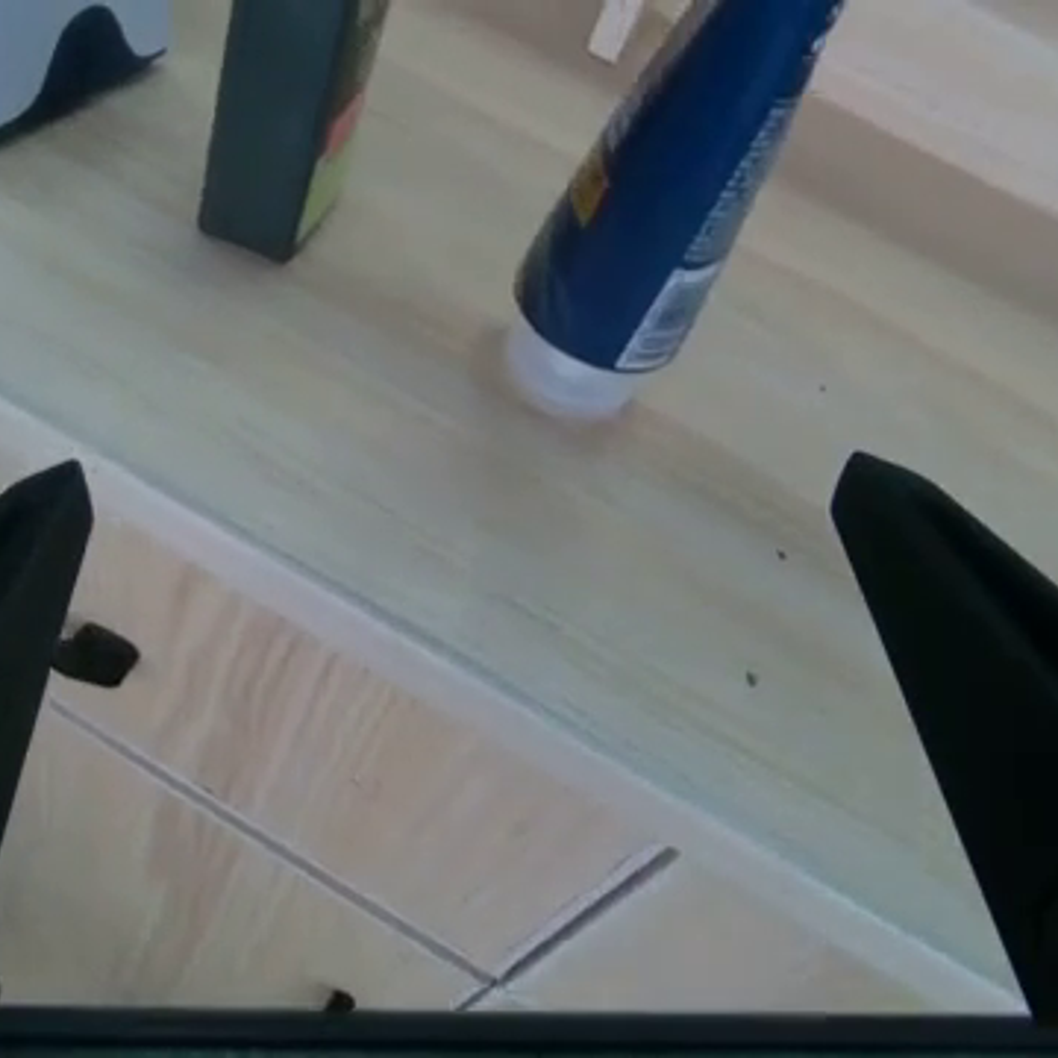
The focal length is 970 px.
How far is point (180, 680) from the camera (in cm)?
31.7
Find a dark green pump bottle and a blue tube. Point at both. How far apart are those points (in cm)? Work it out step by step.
Dark green pump bottle: pixel (286, 119), depth ≈ 29.2 cm
Blue tube: pixel (668, 177), depth ≈ 23.8 cm
Offset across the image ≈ 10.7 cm
Depth offset = 29.2 - 23.8 = 5.4 cm
Total distance = √(offset across the image² + depth offset²) = √(10.7² + 5.4²) = 12.0 cm
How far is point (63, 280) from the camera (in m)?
0.303
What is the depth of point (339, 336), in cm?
32.0
